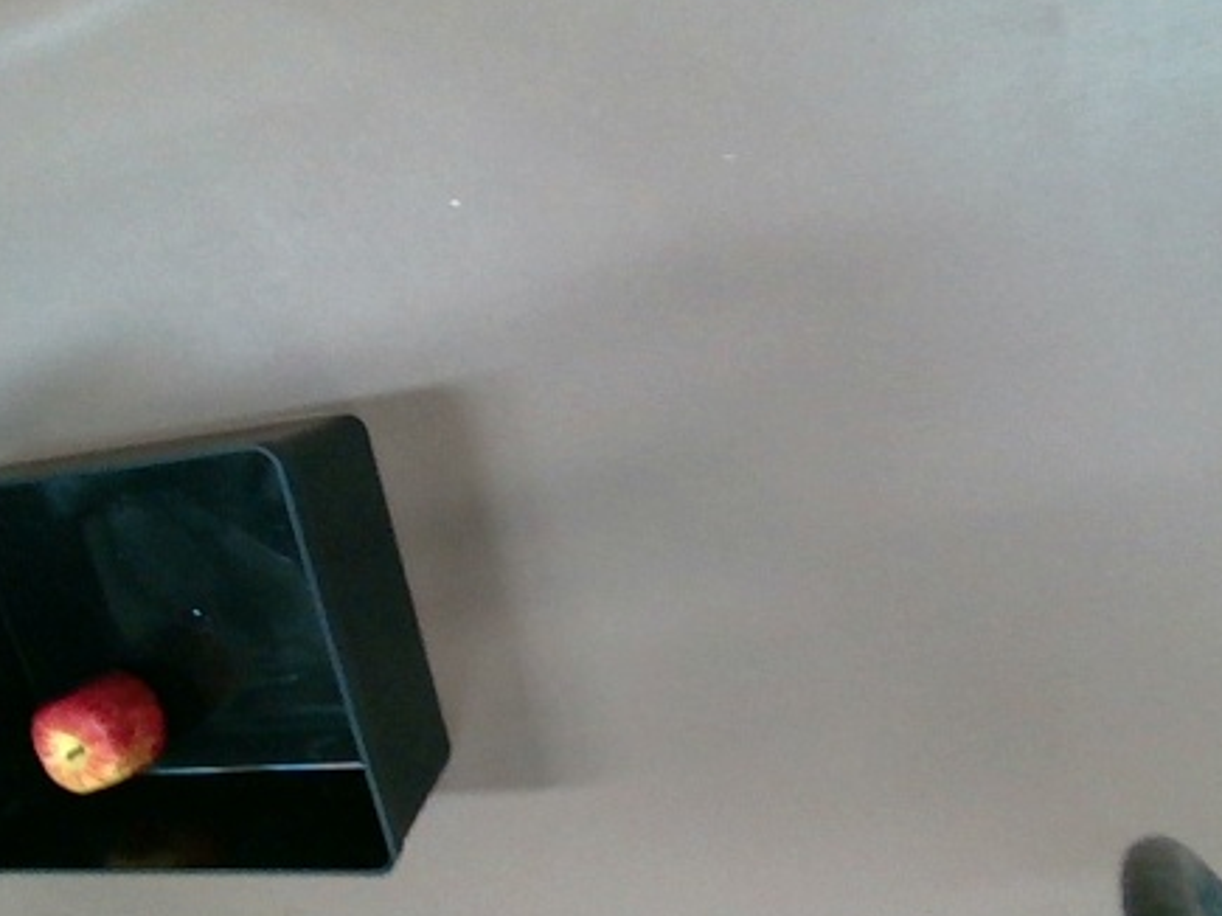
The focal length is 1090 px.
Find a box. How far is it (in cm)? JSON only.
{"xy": [228, 571], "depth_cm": 66.6}
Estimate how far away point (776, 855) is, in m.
0.641
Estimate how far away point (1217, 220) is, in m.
0.467
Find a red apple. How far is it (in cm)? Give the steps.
Pixel: (102, 734)
Edge pixels: (78, 689), (123, 779)
Size in the image = sqrt((123 - 78)^2 + (779 - 689)^2) = 101 px
Actual size ≈ 6.4 cm
Distance from the camera = focal length * actual size / size in the image = 1090 * 6.4 / 101 = 69.1 cm
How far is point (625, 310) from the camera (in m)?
0.553
